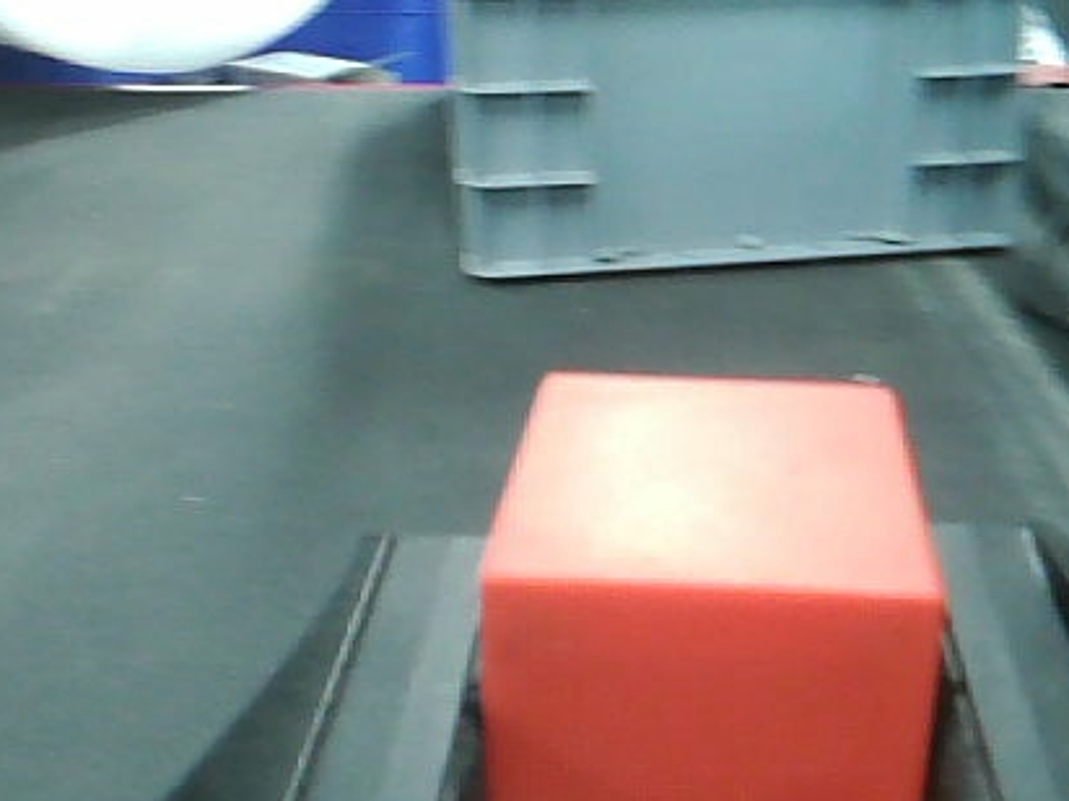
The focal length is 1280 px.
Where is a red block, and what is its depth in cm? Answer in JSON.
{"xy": [720, 600], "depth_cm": 8.9}
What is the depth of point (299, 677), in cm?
9.0
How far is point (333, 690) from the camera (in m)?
0.088
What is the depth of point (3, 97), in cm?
135.9
